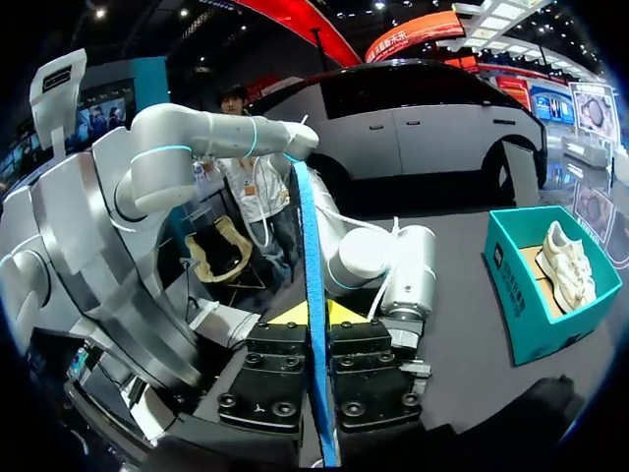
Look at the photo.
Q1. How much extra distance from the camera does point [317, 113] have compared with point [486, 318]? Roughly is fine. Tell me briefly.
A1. The front-to-back separation from point [486, 318] back to point [317, 113] is 200 cm.

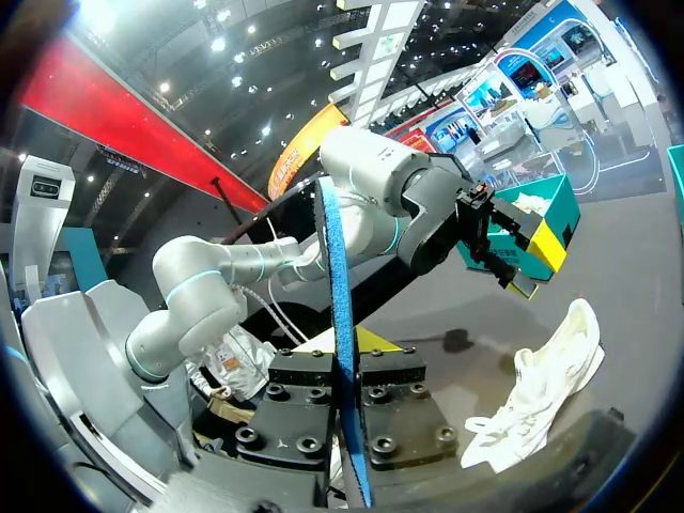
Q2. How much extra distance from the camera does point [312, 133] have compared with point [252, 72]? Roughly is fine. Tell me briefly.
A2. The front-to-back separation from point [252, 72] back to point [312, 133] is 218 cm.

